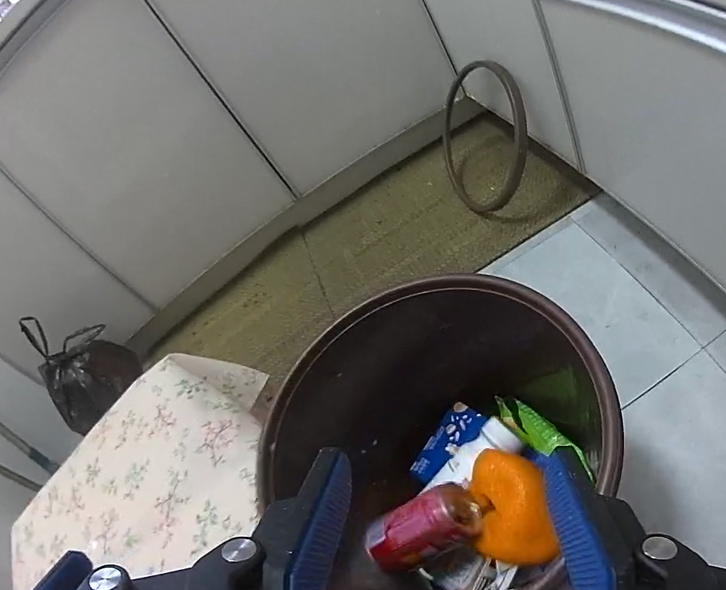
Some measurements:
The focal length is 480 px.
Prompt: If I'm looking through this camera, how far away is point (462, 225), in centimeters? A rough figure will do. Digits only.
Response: 80

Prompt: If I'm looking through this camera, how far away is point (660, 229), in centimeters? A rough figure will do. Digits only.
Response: 49

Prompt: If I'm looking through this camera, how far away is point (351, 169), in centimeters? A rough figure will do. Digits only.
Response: 95

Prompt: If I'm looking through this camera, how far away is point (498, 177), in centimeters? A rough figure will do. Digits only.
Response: 83

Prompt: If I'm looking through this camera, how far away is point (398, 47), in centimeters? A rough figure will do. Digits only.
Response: 81

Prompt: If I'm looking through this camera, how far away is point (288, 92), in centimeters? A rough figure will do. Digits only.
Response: 81

